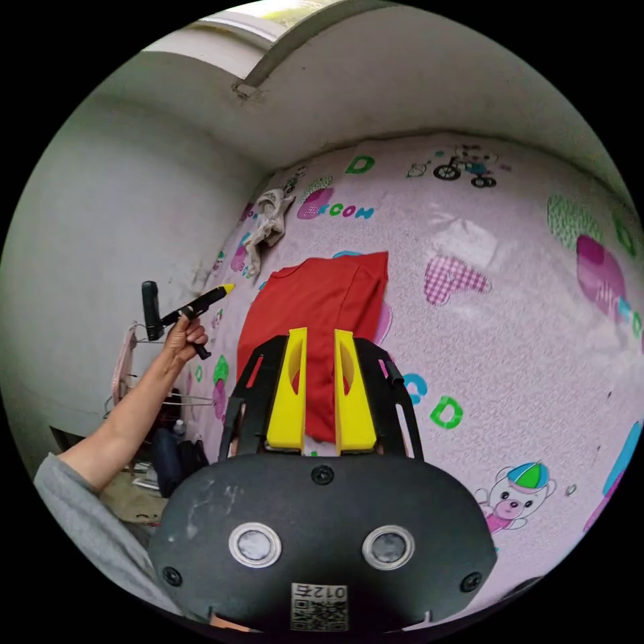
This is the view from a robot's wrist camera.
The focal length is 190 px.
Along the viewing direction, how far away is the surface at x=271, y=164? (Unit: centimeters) 69.2 centimeters
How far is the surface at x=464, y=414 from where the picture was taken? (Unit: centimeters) 16.9 centimeters
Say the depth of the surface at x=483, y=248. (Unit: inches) 7.5 inches
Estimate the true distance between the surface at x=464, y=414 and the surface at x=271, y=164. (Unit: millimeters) 1121 millimeters
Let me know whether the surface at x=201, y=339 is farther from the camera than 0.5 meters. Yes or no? no
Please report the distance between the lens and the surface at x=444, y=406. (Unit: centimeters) 18.7 centimeters
